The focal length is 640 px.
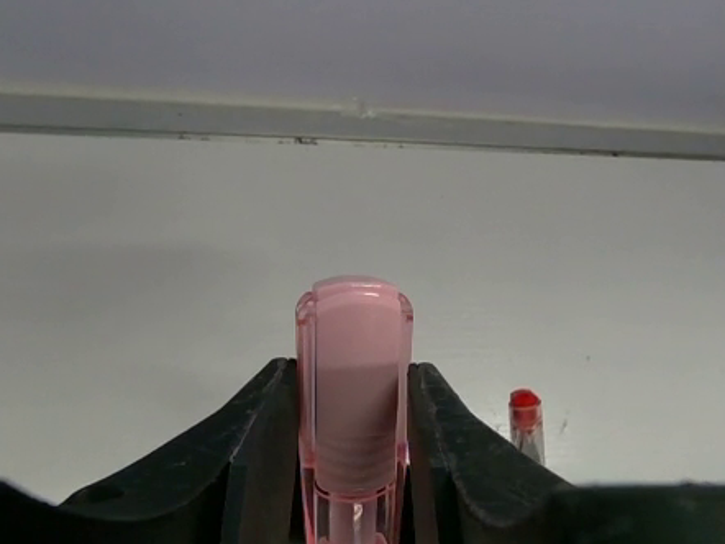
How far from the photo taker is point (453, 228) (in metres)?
0.382

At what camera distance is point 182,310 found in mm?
321

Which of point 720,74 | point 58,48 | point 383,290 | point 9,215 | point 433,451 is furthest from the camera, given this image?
point 720,74

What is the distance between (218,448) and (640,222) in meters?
0.389

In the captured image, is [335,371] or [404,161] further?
[404,161]

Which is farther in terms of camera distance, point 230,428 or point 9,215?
point 9,215

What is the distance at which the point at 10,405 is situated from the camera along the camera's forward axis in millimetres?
281

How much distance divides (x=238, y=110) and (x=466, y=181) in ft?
0.485

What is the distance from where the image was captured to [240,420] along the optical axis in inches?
4.07

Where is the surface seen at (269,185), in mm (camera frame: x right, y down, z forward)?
(-53, -48, 369)

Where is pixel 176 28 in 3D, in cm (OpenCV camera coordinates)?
(-10.1, -13.2, 35.8)

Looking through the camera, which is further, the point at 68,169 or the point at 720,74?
the point at 720,74

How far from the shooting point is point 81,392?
0.291 m

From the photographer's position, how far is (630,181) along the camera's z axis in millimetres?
434

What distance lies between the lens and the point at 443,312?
0.352m

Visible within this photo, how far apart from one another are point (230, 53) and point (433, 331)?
0.649 feet

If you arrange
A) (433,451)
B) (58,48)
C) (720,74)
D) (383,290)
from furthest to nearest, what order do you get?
(720,74) → (58,48) → (383,290) → (433,451)

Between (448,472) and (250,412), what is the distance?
1.58 inches

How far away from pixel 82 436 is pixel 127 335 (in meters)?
0.051

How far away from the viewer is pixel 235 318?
32.5 cm

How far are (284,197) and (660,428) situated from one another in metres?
0.246

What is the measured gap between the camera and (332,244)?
0.359 metres

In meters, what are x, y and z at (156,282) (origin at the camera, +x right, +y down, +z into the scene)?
(-0.103, 0.006, 0.325)
